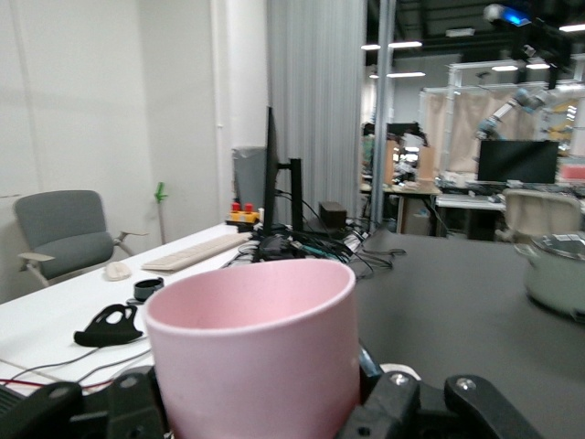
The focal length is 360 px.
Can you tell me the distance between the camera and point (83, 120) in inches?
84.46

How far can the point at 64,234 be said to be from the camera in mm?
1870

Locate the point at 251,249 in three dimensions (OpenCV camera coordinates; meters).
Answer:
(-0.156, 0.092, 1.267)

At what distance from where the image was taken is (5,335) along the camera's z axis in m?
0.718

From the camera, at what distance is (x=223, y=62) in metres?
2.294

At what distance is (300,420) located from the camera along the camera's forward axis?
9.6 cm

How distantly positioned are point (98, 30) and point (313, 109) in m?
1.485

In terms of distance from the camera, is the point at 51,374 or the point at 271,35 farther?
the point at 271,35

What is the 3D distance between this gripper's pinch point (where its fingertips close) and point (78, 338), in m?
0.678

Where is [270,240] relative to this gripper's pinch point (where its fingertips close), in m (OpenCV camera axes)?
(-0.073, -0.007, 1.007)

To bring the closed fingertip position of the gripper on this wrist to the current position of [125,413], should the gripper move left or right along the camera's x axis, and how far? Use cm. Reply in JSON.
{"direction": "left", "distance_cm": 3.5}

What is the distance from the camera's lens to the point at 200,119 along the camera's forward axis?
243.4 cm

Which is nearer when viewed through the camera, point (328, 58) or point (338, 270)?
point (338, 270)

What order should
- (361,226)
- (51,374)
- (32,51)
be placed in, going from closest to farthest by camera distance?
(51,374) < (361,226) < (32,51)

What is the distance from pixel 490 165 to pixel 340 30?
5.029 ft

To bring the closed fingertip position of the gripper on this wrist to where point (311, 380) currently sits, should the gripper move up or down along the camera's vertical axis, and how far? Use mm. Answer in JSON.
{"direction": "up", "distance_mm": 20}

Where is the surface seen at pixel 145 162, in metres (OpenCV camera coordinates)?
(-1.111, -0.453, 2.620)

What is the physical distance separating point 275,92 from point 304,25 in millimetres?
517

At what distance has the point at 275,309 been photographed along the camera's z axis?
151mm

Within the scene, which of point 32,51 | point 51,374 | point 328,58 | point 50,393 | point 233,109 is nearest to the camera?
point 50,393

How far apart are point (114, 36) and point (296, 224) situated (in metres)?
2.029

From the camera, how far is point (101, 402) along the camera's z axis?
0.341 feet

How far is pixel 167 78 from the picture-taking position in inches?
97.08

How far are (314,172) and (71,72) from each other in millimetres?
1694

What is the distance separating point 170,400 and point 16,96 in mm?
2308

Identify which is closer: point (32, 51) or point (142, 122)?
point (32, 51)

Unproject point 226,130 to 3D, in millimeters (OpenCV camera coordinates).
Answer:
(-467, -628, 2388)
